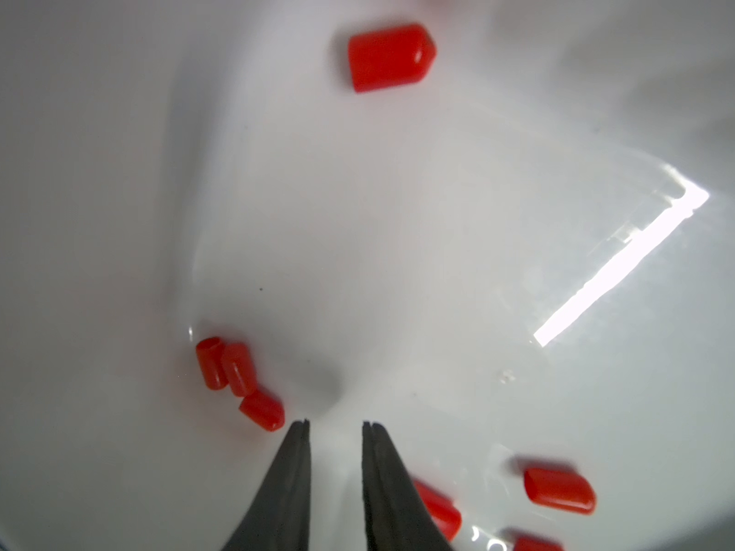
What's the range from the camera to the surface at (228, 238)? Give it in cm. About 9.7 cm.
What's the range from the camera to the surface at (396, 318)? Give it in cm. About 9.9 cm.
What's the range from the camera to the surface at (586, 141)? Give it in cm. About 7.4 cm.
What's the range from the camera to the surface at (269, 89)? Give it in cm. About 7.7 cm.
